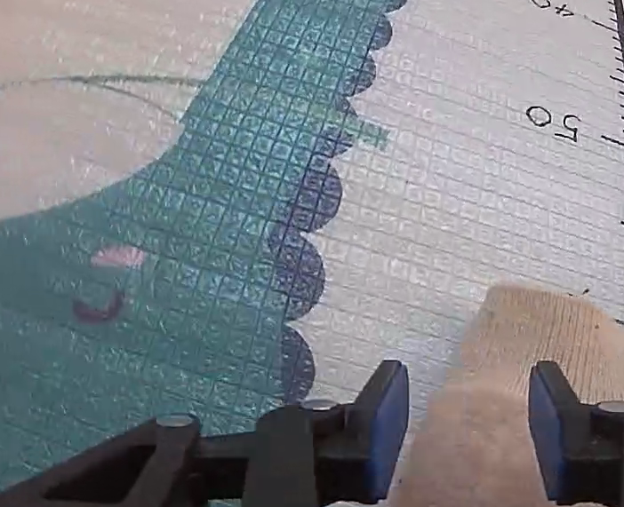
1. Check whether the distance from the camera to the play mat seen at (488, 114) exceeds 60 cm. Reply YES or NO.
NO.
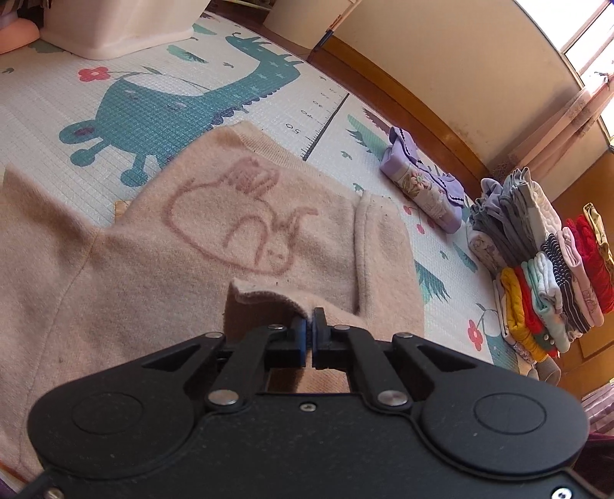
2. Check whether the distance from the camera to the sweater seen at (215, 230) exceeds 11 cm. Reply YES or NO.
YES.
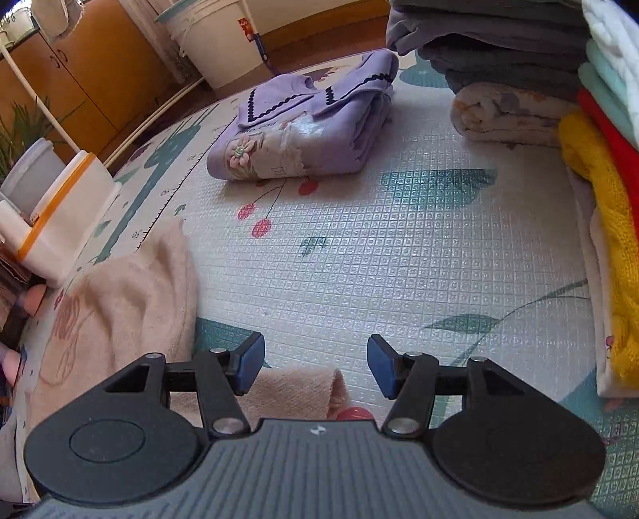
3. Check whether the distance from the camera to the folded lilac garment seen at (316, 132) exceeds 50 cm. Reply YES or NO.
NO.
